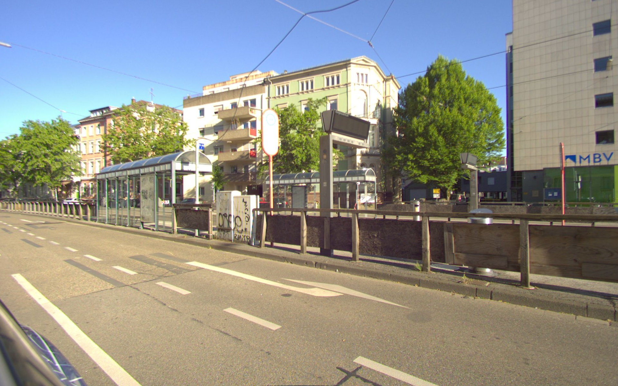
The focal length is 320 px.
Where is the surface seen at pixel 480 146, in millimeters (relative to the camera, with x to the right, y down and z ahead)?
(16953, -4249, 30925)

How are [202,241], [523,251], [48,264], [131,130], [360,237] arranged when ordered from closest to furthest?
[523,251], [360,237], [48,264], [202,241], [131,130]

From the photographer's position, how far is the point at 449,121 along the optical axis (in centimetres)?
2801

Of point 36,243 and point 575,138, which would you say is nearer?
point 36,243

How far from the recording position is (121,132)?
44.3 meters

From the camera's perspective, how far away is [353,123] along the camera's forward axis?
7694 mm

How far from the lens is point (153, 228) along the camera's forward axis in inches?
561

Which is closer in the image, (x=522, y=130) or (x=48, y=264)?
(x=48, y=264)

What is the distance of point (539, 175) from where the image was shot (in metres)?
32.6

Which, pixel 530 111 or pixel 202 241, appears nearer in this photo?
pixel 202 241

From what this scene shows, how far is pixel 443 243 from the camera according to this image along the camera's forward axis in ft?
17.7

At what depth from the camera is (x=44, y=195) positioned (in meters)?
67.1

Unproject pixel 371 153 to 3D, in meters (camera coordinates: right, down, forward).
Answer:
(7.30, -4.00, 34.80)

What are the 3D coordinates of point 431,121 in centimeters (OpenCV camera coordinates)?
(1233, -667, 3121)

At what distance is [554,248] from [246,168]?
4020 cm

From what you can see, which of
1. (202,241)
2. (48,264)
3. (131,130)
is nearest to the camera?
(48,264)

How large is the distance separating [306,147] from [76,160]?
151 ft

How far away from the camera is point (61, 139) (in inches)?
2238

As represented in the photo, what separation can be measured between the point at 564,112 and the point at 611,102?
22.5 ft

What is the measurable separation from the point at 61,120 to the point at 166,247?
63.1 metres

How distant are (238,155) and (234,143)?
3143 millimetres

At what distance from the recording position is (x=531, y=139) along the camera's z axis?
32820 millimetres

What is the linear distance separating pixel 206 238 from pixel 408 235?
6830 millimetres
